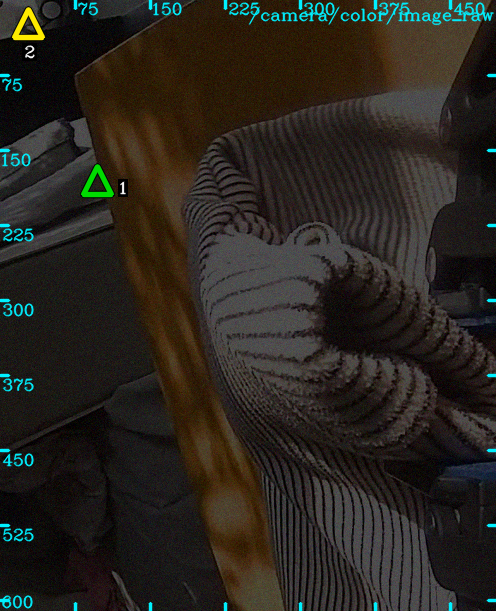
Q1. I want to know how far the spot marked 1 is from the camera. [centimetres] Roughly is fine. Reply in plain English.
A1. Somewhere near 97 centimeters.

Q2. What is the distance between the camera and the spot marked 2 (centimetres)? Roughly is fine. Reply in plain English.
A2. Estimated at 149 centimeters.

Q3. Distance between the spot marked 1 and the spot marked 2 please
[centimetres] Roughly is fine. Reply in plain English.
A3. Looks like 83 centimeters.

